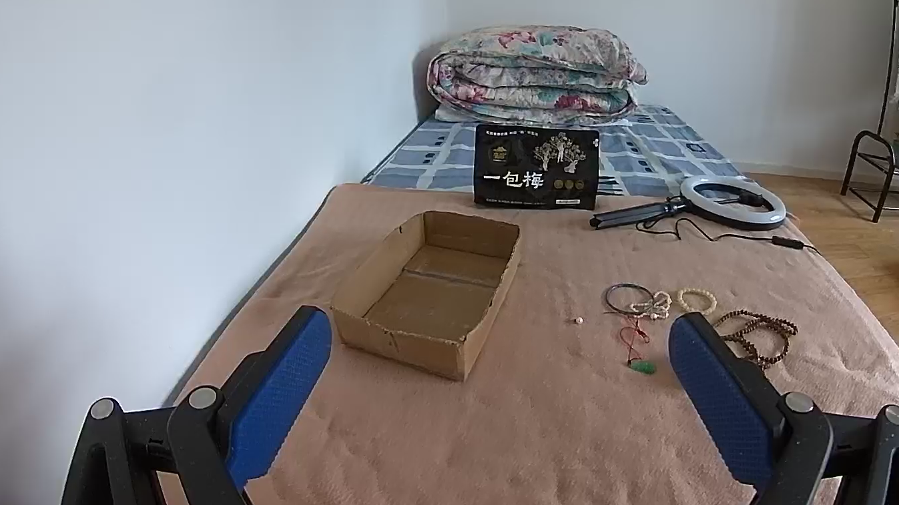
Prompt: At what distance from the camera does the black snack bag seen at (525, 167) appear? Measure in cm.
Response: The camera is 76.7 centimetres from the black snack bag seen at (525, 167).

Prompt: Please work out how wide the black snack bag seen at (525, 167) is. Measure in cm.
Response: I'd put it at 15.1 centimetres.

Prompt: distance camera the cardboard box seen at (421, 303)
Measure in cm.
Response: I'd say 52.3 centimetres.

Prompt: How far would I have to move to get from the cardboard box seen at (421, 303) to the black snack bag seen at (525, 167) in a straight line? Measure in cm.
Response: It's about 34.7 centimetres.

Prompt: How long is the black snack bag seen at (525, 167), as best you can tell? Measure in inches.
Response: 9.2 inches or so.

